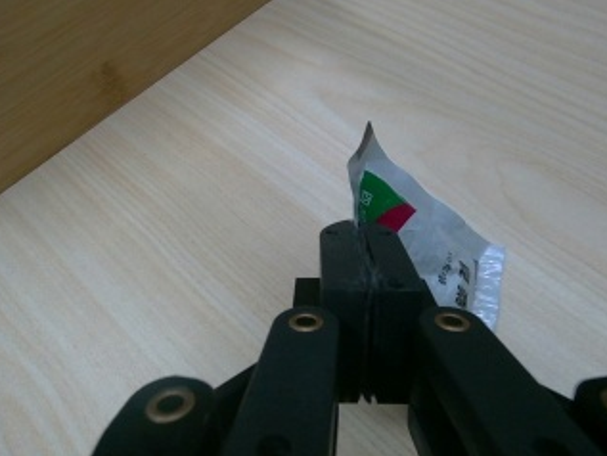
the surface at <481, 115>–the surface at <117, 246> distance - 169 mm.
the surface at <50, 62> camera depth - 176 mm.
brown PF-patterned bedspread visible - No.
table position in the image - <586, 114>
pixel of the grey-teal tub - Grey-teal tub not visible.
